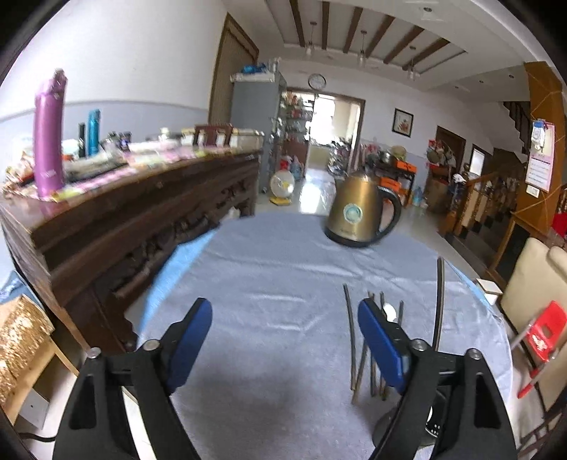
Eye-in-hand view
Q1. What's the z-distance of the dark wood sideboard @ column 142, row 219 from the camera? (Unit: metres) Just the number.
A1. 0.32

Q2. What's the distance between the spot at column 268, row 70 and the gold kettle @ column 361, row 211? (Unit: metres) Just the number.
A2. 2.89

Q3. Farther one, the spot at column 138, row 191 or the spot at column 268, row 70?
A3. spot at column 268, row 70

